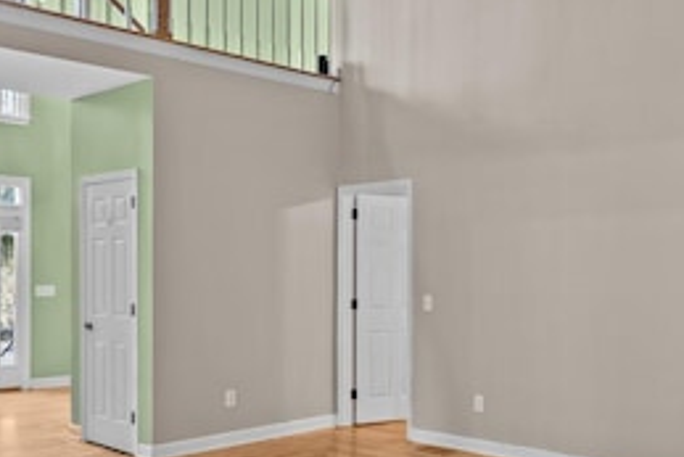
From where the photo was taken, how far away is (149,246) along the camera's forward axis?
20.2 feet

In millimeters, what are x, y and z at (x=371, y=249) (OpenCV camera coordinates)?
(282, 199, 7238)

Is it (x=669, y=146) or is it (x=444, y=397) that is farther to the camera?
(x=444, y=397)

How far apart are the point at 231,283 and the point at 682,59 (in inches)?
144

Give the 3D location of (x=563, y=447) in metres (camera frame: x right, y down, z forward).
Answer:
(1.51, 1.49, 5.33)

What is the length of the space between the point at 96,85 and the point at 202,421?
259cm

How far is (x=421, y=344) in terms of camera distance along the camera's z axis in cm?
635

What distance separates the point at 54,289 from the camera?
395 inches

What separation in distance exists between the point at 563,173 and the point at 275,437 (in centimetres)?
311

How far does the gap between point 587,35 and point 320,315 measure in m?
3.17

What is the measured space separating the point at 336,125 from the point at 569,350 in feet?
9.61

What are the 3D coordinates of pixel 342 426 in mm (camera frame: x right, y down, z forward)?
(22, 1707, 7017)

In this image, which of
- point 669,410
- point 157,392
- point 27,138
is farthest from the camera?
point 27,138

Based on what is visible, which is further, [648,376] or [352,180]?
[352,180]

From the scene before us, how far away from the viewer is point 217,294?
6448mm

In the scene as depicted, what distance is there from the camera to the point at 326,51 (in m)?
7.60

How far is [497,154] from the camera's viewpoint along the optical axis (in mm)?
5863

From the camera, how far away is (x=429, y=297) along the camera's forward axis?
6312 millimetres

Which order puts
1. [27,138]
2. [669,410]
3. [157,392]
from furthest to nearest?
[27,138], [157,392], [669,410]

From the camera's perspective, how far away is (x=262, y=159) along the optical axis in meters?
6.74

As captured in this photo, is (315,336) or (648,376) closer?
(648,376)

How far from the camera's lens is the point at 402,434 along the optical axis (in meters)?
6.62

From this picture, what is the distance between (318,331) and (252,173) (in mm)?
1426
